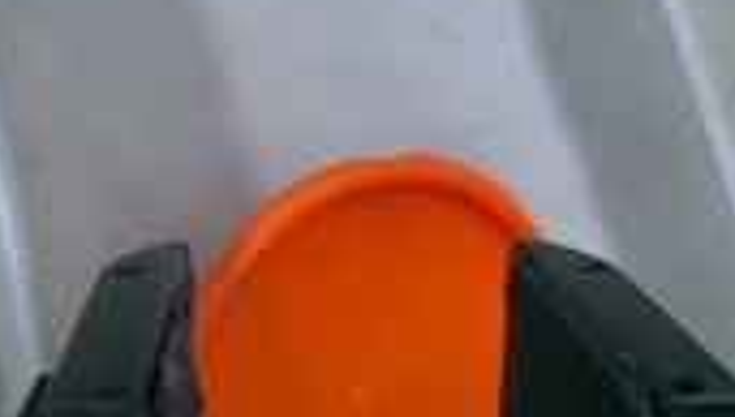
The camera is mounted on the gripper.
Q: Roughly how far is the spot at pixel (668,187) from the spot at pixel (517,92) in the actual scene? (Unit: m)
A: Around 0.067m.
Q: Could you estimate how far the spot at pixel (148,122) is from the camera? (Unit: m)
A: I'd say 0.301m.
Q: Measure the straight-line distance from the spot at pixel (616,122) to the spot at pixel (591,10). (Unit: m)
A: It's about 0.044m.
